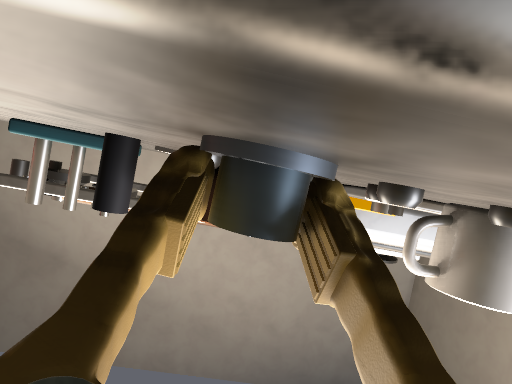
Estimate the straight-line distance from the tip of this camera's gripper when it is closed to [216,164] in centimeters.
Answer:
10.0

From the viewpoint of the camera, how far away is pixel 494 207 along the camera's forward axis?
0.679ft

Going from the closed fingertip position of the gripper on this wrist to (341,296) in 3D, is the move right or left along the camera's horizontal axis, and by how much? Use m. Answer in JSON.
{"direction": "right", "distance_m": 0.026}

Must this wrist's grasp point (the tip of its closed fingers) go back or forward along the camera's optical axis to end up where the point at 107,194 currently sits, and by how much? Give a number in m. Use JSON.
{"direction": "forward", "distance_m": 0.149}

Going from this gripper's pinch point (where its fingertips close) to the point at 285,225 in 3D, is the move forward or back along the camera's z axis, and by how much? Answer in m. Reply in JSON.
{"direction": "back", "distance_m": 0.020}

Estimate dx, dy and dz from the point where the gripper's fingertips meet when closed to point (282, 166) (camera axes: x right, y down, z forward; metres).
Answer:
(0.008, -0.009, -0.032)

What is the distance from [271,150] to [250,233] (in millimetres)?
27

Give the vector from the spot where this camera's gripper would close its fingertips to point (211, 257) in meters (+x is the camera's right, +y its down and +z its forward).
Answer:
(-0.386, 0.567, 3.009)

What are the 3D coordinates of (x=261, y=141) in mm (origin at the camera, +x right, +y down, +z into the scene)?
(2, -14, 101)

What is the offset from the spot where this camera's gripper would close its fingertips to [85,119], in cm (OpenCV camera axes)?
(-7.7, -3.5, 2.9)

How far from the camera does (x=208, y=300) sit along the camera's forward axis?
316.9 cm

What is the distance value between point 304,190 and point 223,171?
27 mm

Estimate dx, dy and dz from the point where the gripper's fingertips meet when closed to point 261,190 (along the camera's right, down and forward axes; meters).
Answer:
(0.002, -0.002, -0.024)

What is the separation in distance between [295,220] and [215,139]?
37mm

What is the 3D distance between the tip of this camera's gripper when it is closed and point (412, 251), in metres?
0.242

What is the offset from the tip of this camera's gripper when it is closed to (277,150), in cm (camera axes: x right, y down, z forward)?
(0.7, -1.4, -3.2)

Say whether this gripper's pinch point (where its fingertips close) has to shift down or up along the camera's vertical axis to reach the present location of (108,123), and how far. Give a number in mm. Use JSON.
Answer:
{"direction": "up", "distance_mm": 32}

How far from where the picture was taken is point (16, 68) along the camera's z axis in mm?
58

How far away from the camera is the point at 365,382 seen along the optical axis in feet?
0.287

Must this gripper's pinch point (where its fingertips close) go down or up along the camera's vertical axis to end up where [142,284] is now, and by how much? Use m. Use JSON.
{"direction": "down", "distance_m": 0.021}
